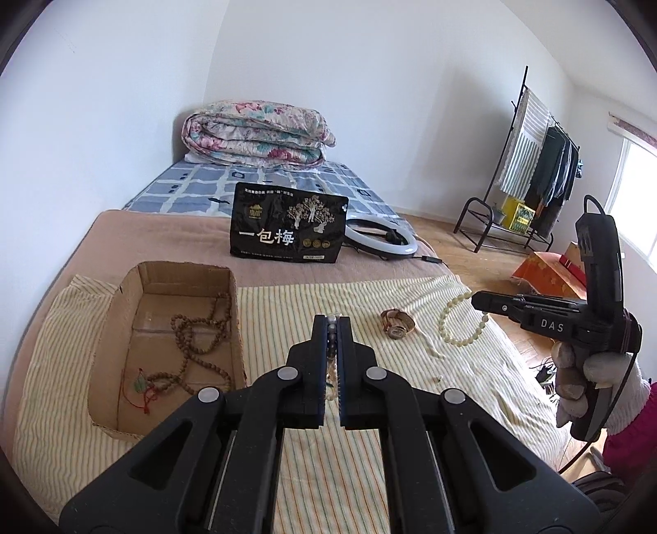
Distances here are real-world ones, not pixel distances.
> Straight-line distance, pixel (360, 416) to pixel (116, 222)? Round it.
67 centimeters
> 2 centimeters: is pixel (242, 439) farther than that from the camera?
yes
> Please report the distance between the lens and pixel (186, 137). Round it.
92 centimeters
